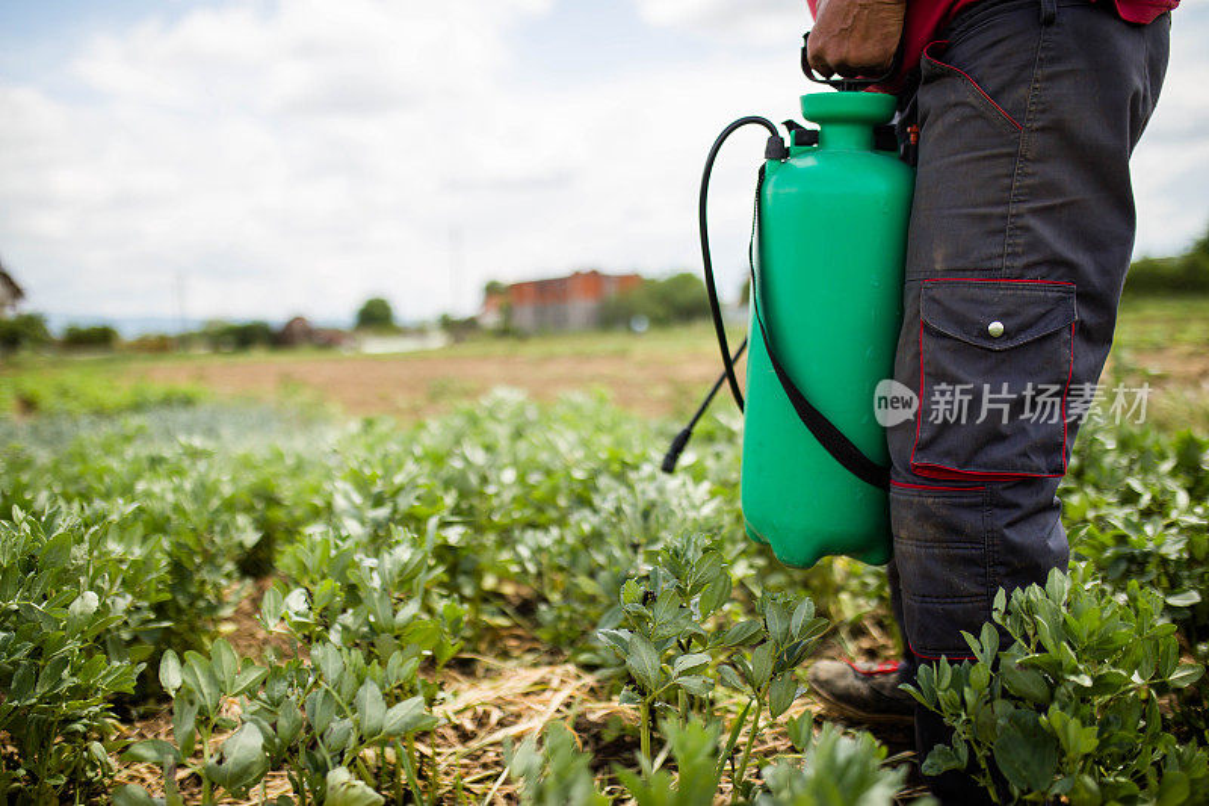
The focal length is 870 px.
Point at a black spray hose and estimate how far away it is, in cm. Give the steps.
Pixel: (711, 285)
Edges: (674, 469), (750, 115)
Span in pixels = √((750 - 674)² + (469 - 115)²) = 362 px
Actual span ≈ 37.1 cm
Distance from the camera = focal length · actual span / span in pixels = 870 · 37.1 / 362 = 89.2 cm
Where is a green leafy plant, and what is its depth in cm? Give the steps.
Pixel: (293, 725)
Edges: (133, 746), (435, 725)
Span in pixels = √((435 - 133)² + (746 - 725)²) = 303 px
Actual span ≈ 24.1 cm
Distance from the camera = focal length · actual span / span in pixels = 870 · 24.1 / 303 = 69.2 cm
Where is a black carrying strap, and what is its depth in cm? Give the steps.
Pixel: (798, 398)
Edges: (762, 165), (874, 486)
Span in pixels = √((874 - 762)² + (486 - 165)²) = 340 px
Actual span ≈ 33.8 cm
Distance from the camera = focal length · actual span / span in pixels = 870 · 33.8 / 340 = 86.5 cm
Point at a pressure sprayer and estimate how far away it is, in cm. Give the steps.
Pixel: (818, 325)
Edges: (804, 44), (804, 566)
Span in pixels = 566 - 44 = 522 px
Actual span ≈ 52.4 cm
Distance from the camera = focal length · actual span / span in pixels = 870 · 52.4 / 522 = 87.3 cm
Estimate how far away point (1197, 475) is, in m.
1.151
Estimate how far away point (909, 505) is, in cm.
81.9
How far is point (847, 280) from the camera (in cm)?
85.5
